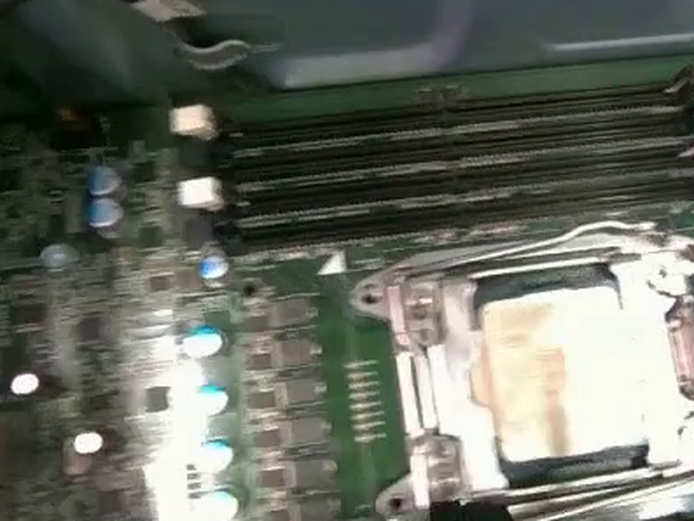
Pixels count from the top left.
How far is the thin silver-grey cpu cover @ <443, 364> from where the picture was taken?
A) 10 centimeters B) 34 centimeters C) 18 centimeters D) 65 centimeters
C
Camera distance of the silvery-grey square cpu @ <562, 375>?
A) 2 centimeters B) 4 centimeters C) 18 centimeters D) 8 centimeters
C
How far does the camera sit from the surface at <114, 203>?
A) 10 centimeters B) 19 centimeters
B
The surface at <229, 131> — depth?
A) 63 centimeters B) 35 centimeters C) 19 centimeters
C
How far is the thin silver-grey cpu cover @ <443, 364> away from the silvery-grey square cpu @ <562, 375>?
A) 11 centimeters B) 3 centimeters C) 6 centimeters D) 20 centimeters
B
